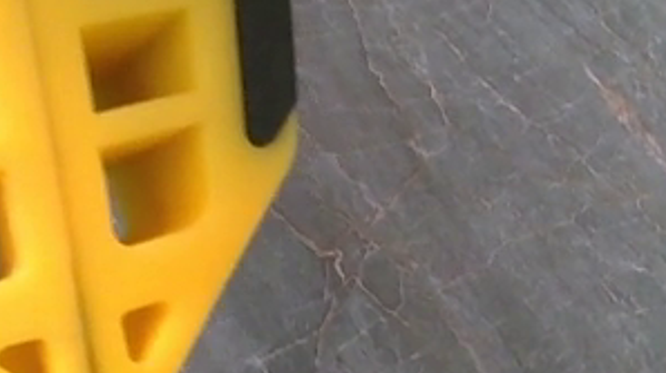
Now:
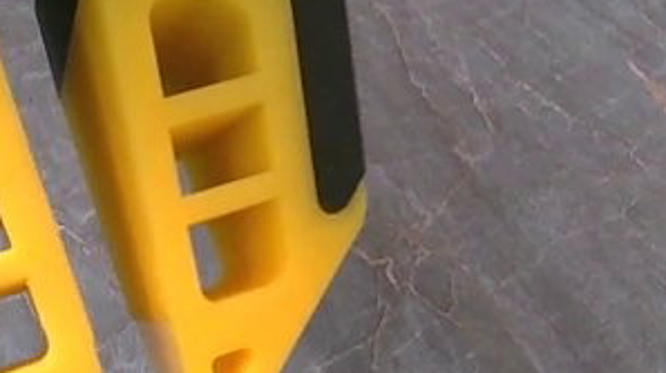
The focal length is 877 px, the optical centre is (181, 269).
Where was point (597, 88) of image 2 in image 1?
[554, 91]
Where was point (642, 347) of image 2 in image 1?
[584, 357]
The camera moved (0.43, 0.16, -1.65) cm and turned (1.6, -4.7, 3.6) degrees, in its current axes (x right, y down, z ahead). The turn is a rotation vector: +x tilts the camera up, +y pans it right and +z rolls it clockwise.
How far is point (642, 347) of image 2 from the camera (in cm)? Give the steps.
Match in image 1: (584, 357)
Lens distortion: small
Corrected for the turn = (584, 357) rotated by (-1.6, 4.7, -3.6) degrees = (682, 357)
Parallax in x = 682 - 642 = 40 px
Pixels from centre = 682 - 181 = 501 px
Depth = (focal length * move right - pixels from centre * move ahead) / parallax = (877 * 0.43 - 501 * (-1.65)) / 40 = (377.11 - (-826.65)) / 40 = 1203.76 / 40 = 30.1 cm
